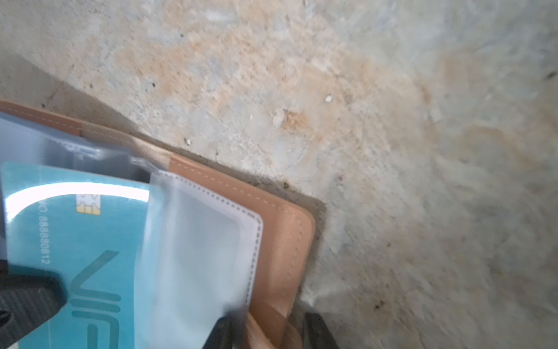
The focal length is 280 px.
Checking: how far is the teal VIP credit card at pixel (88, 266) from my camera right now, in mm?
Around 111 mm.
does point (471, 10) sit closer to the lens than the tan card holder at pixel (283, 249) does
yes
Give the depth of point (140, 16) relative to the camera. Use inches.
4.1 in or so.
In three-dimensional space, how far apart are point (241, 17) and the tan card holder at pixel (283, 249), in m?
The distance is about 0.073 m.
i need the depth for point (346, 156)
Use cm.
It's about 8.7 cm away.
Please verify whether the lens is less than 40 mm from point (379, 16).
no
